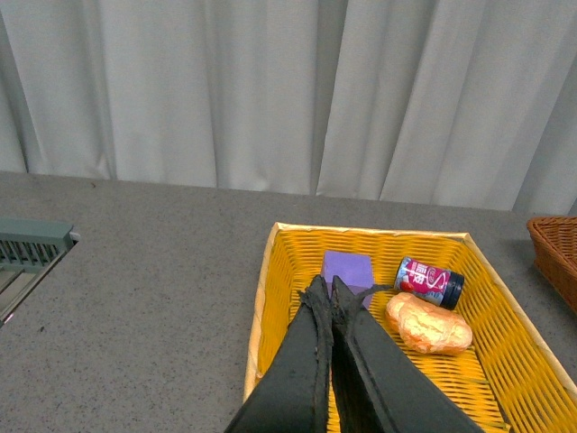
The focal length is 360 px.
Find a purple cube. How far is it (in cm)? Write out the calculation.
Pixel: (353, 268)
Edge pixels: (321, 274), (371, 269)
Apparent size = √((371 - 321)² + (274 - 269)²) = 50 px
True size ≈ 6.3 cm
Distance = focal length × true size / apparent size = 360 × 6.3 / 50 = 45.4 cm
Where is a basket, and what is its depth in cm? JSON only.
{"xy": [508, 381], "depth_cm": 37.1}
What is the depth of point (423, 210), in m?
0.70
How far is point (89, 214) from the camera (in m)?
0.63
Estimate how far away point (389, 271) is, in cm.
52.4
